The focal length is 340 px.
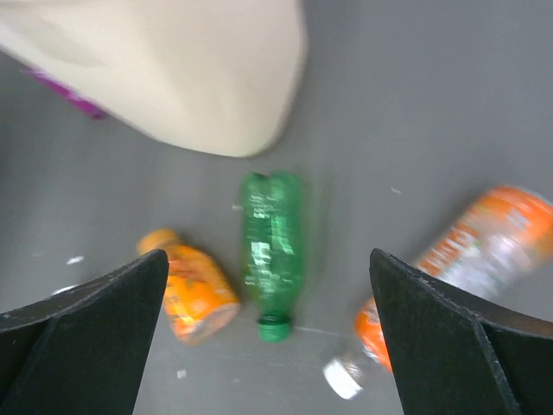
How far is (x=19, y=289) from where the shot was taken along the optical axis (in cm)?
43.1

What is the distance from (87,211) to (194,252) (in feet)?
0.585

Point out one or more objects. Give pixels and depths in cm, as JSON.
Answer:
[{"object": "green bottle", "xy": [271, 233], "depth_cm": 30.9}, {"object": "cream plastic bin", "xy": [173, 78], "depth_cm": 21.9}]

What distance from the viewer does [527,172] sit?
313mm

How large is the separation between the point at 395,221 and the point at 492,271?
0.100 meters

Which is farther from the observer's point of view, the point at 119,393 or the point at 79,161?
the point at 79,161

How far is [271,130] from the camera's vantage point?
13.96 inches

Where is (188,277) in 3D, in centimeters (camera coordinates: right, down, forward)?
(-8.3, 6.4, 31.9)

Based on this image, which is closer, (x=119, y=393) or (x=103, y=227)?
(x=119, y=393)

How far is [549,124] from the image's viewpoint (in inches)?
12.47

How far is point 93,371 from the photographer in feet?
0.286

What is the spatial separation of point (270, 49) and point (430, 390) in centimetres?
27.6

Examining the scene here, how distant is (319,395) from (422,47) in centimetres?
37.3

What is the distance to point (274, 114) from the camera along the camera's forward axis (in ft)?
1.120

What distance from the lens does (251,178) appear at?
31.9cm

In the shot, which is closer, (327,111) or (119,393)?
(119,393)

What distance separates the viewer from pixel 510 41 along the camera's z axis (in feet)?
1.119

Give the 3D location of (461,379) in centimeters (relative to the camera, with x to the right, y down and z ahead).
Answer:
(4.4, 4.0, 7.9)
